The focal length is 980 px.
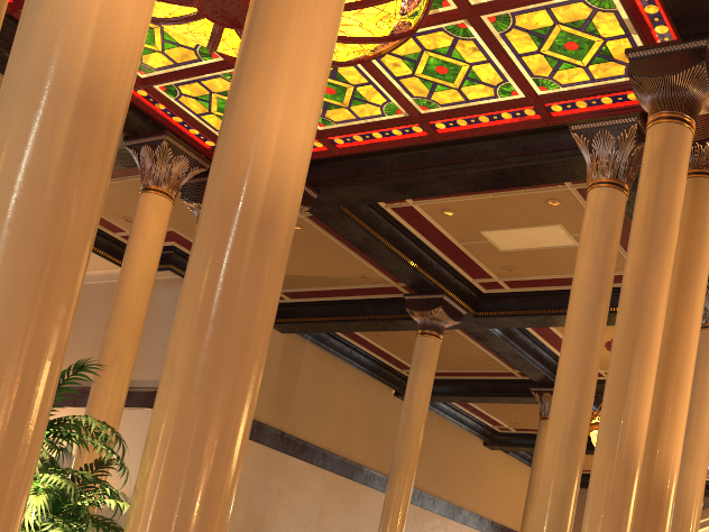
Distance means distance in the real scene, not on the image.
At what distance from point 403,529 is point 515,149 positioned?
5.34 m

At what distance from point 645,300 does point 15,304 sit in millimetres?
5102

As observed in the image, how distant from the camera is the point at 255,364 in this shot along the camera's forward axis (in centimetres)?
359

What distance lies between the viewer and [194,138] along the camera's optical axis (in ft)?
37.7

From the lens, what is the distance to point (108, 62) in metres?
3.20

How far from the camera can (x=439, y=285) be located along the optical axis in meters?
13.3

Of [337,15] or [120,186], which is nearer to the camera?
[337,15]

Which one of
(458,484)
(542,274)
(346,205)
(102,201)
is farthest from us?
(458,484)

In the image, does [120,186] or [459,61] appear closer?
[459,61]

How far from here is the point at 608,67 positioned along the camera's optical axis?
337 inches

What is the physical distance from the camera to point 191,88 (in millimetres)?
10498

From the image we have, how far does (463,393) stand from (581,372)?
10296mm

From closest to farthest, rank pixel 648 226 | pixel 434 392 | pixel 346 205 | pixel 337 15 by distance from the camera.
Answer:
1. pixel 337 15
2. pixel 648 226
3. pixel 346 205
4. pixel 434 392

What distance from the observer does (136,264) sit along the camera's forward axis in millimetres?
10581

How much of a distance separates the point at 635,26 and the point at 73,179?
5.92 metres

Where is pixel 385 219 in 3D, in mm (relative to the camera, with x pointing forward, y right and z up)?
(12241, 369, 539)

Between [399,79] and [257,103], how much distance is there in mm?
5773

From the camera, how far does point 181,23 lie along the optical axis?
8429mm

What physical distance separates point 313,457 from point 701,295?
34.3 ft

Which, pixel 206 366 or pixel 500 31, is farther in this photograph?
pixel 500 31

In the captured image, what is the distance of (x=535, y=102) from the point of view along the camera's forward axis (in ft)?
30.2

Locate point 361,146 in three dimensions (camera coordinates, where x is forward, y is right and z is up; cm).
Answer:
(1075, 7, 120)

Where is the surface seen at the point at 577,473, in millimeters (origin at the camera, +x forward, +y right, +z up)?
(7719, 1827, -1647)
